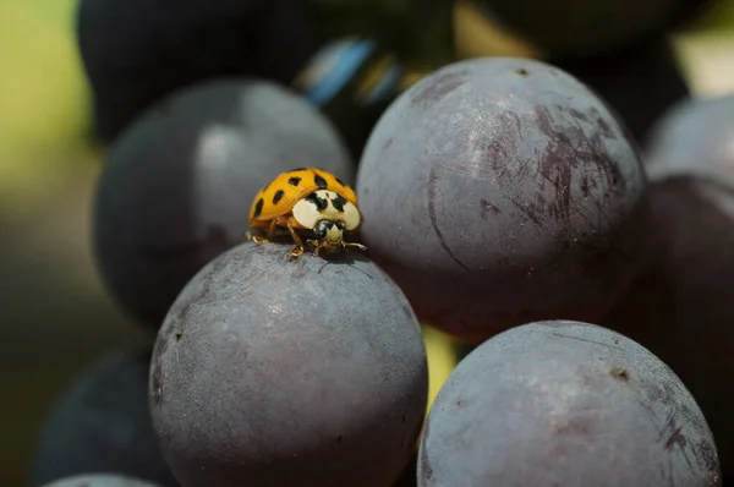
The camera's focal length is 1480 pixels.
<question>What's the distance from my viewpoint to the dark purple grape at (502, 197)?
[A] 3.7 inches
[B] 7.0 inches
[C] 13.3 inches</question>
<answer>[A]</answer>
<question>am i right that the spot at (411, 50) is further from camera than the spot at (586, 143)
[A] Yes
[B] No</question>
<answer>[A]</answer>
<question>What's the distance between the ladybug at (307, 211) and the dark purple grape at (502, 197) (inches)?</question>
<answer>0.5 inches.</answer>
